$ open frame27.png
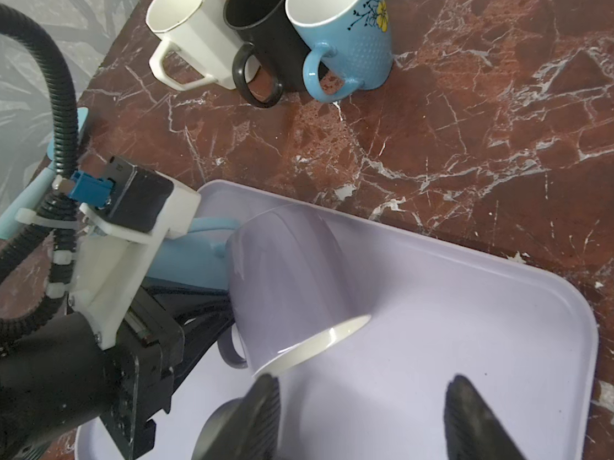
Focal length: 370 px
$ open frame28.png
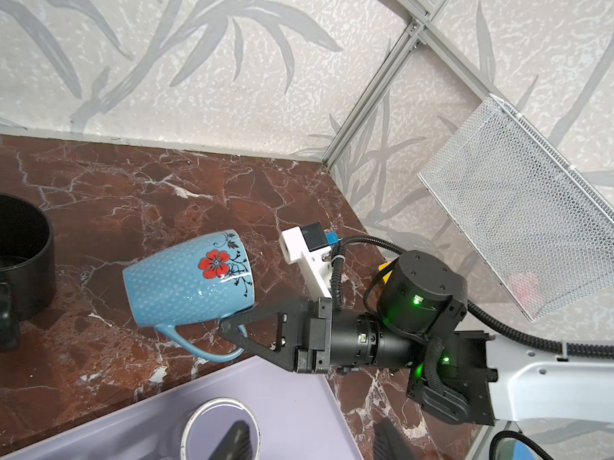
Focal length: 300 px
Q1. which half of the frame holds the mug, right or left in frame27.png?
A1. Left

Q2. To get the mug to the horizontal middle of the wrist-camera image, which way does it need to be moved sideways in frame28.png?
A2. Right

